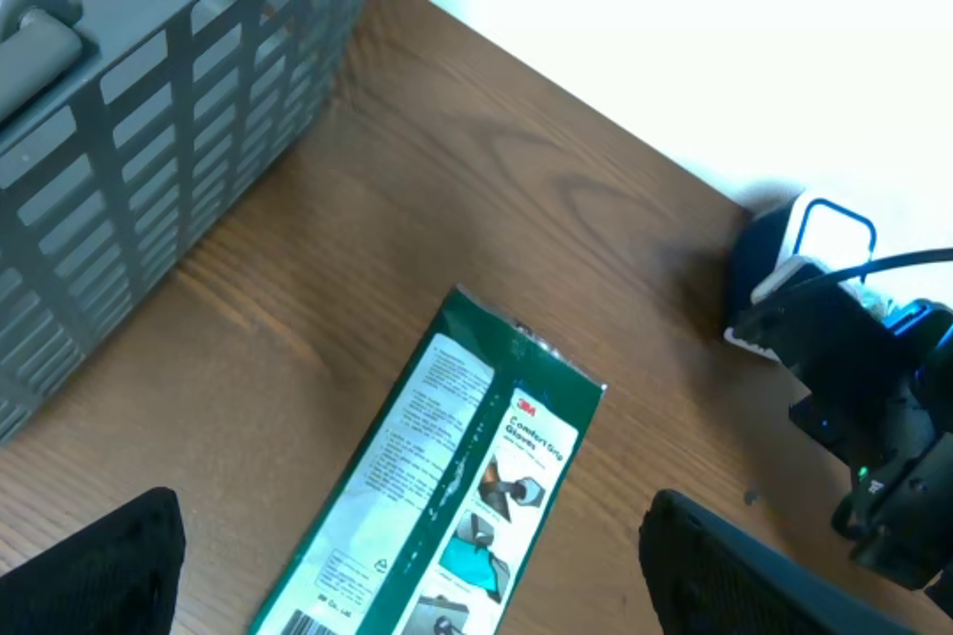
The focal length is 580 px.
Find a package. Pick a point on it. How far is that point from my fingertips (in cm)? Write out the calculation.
Where the fingertips would meet: at (402, 521), depth ≈ 9.5 cm
Package: at (406, 567), depth ≈ 35.2 cm
Ahead = object depth - fingertip depth = 35.2 - 9.5 = 25.7 cm
Right of the fingertips ≈ 0.0 cm
Down from the fingertips ≈ 12.0 cm
Straight-line distance = √(ahead² + right² + down²) = √(25.7² + 0.0² + 12.0²) = 28.4 cm
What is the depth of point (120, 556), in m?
0.077
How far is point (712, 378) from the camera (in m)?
0.484
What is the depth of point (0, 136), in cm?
10.7
